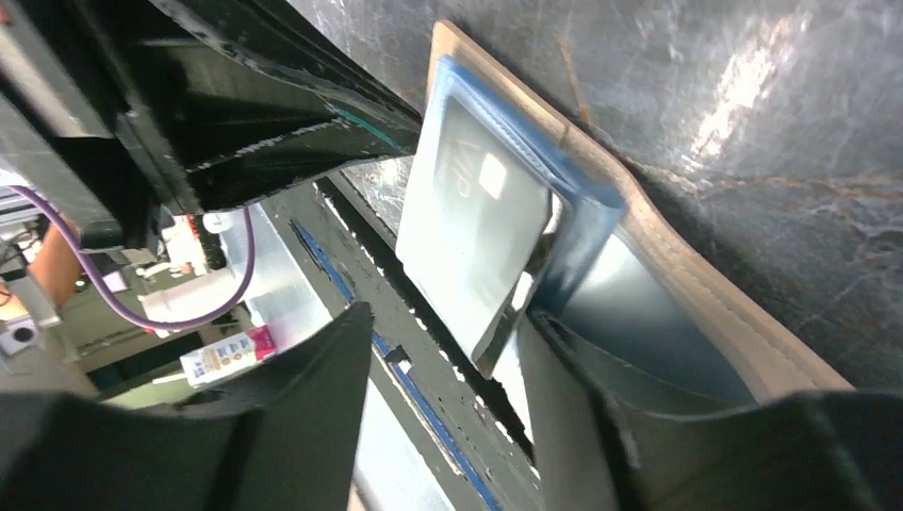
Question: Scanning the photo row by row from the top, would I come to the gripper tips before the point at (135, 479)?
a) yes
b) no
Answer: a)

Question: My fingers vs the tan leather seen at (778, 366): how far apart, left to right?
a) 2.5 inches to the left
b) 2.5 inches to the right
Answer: b)

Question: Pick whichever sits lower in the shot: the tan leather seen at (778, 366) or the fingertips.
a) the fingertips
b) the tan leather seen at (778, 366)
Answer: b)

